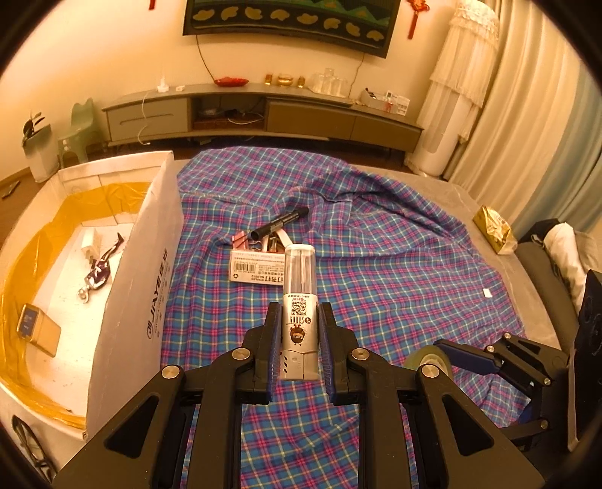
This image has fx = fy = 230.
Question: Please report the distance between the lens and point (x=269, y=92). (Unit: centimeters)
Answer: 114.3 centimeters

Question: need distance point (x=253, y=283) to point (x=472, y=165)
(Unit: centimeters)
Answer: 204.9 centimeters

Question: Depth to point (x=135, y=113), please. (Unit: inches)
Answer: 39.3 inches

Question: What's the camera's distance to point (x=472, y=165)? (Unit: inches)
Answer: 56.5 inches

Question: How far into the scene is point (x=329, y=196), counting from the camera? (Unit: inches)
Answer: 15.9 inches

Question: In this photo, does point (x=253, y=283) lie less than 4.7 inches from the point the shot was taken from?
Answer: nope

